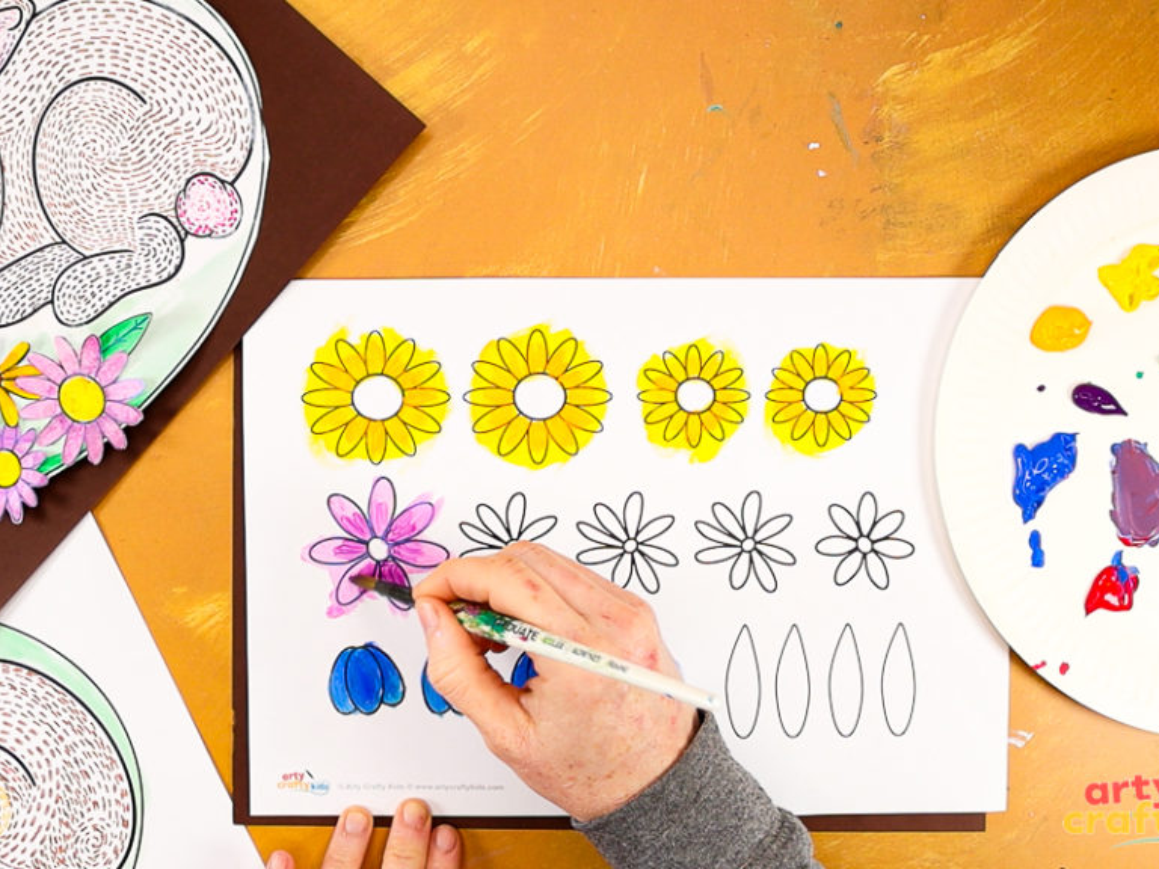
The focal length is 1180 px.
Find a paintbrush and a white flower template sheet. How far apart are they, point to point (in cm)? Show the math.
Paintbrush: pixel (548, 644), depth ≈ 39.3 cm
White flower template sheet: pixel (627, 501), depth ≈ 49.8 cm
Gap across the image ≈ 5.4 cm
Depth gap = 49.8 − 39.3 = 10.5 cm
Straight-line distance = √(gap across the image² + depth gap²) = √(5.4² + 10.5²) = 11.8 cm
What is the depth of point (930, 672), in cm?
50.1
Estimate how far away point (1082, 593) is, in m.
0.496
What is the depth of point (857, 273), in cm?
49.6
